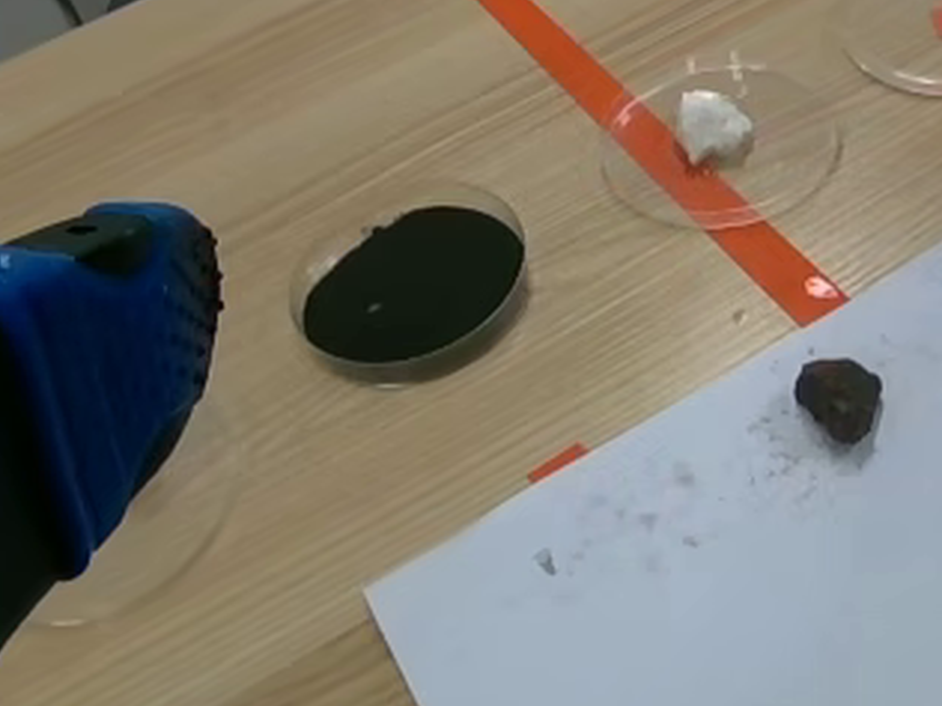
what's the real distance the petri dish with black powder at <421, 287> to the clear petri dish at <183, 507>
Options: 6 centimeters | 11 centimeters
11 centimeters

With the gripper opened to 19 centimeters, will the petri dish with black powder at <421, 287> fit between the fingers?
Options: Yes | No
Yes

